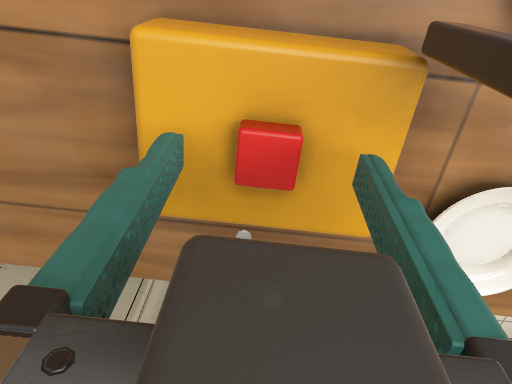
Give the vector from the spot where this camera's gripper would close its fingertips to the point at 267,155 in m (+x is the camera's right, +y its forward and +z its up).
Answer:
(0.000, 0.028, 0.005)

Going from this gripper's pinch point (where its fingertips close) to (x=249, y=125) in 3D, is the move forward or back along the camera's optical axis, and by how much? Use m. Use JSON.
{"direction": "forward", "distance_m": 0.026}

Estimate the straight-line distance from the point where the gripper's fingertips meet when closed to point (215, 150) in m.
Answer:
0.057

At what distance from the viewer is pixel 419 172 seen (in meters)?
0.272

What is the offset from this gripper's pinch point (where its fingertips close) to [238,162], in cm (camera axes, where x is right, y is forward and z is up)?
(-1.6, 3.2, 0.1)

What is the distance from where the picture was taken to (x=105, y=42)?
233 millimetres

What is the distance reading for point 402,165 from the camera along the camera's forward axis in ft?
0.884

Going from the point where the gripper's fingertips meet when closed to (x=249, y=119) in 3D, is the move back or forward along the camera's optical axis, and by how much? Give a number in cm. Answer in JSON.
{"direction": "forward", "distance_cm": 3.6}

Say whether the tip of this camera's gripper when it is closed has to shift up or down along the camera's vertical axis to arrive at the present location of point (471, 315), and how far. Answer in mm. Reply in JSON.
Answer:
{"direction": "down", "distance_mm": 44}

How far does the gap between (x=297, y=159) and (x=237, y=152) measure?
0.109ft

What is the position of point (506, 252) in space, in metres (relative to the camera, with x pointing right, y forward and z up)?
(0.212, 0.301, -0.051)

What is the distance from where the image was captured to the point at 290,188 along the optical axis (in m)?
0.206

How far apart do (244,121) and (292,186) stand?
4.6 cm

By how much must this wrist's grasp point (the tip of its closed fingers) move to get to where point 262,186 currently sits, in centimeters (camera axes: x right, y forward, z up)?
(-0.3, 3.9, -1.2)

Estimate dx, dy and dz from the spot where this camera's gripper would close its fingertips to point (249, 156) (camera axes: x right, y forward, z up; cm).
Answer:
(-1.0, 2.9, 0.4)

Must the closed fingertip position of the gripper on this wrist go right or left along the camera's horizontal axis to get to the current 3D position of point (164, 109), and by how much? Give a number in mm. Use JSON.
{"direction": "left", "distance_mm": 59}

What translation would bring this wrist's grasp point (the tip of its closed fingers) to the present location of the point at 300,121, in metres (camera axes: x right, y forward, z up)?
(0.019, 0.035, 0.025)

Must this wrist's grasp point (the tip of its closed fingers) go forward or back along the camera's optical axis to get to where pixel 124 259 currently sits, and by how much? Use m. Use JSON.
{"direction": "back", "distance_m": 0.066}

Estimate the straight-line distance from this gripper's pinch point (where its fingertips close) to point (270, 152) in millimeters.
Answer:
28

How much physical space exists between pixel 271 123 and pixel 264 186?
3.6cm
